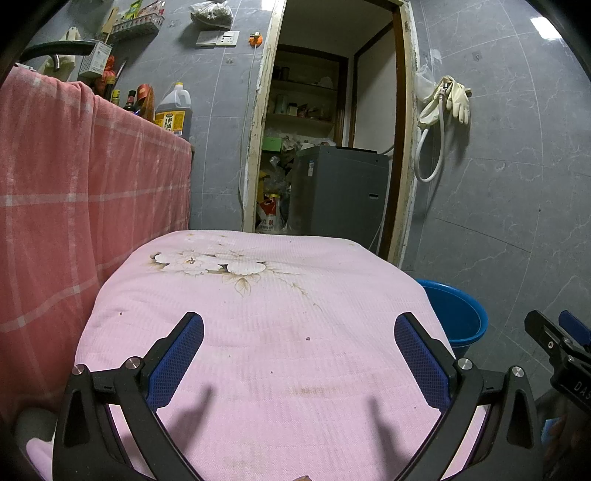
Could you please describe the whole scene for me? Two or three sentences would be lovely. A pale pink cloth with a flower design covers a surface in a grey-tiled room, with two dark gripper fingers with blue pads reaching over it. A reddish checked cloth hangs on the left below some bottles, while gloves and a hose hang on the right above a blue tub. Through an opening at the back, a grey appliance and cluttered shelves can be seen.
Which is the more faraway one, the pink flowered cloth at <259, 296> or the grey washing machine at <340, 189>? The grey washing machine, by depth.
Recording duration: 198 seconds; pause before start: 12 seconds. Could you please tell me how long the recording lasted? 198 seconds
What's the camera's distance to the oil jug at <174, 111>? Depth: 589 mm.
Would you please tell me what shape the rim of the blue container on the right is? The rim is round.
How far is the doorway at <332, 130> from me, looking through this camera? About 1997 mm from the camera.
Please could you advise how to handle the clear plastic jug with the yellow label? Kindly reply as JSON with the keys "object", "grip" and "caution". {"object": "clear plastic jug with a yellow label", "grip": "hold it firmly around the body and keep it upright", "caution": "lift it slowly, as it may contain liquid, and avoid knocking the items beside it"}
